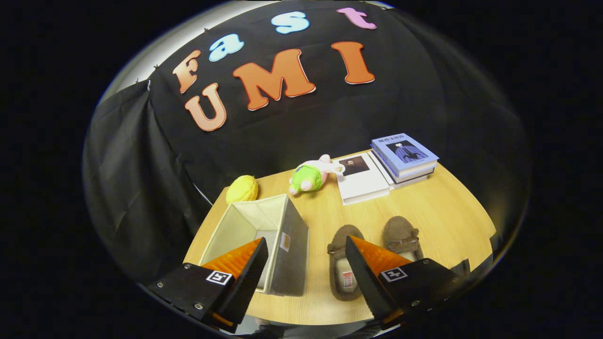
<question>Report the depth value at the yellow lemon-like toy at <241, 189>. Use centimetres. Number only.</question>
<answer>61.9</answer>
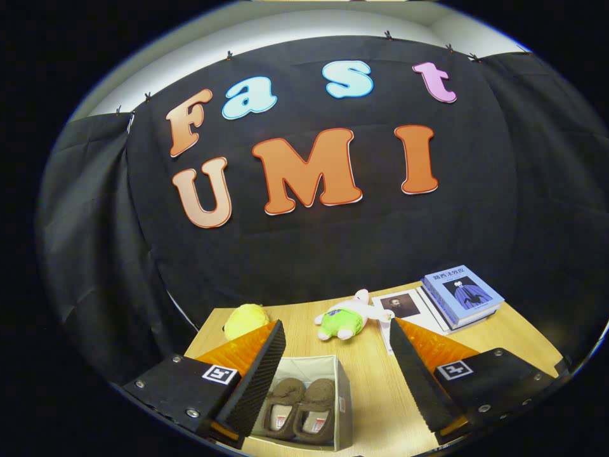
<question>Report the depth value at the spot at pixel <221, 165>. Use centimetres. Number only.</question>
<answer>76.2</answer>
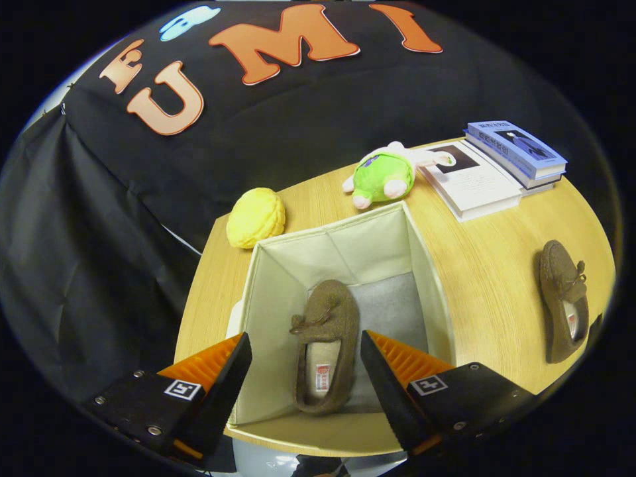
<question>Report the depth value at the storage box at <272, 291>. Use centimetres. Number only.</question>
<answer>26.2</answer>
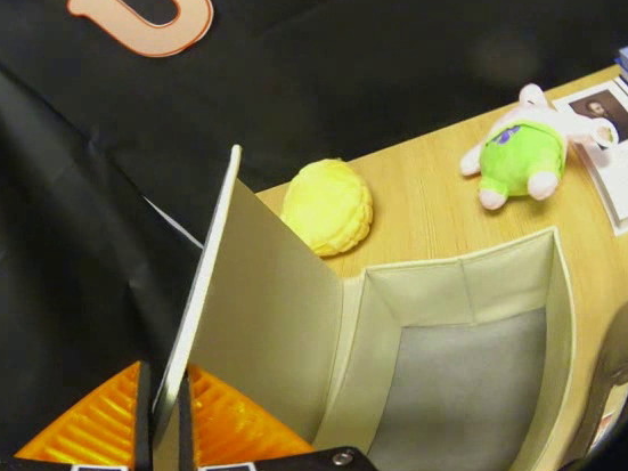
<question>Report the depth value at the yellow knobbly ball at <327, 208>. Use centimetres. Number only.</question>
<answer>56.7</answer>
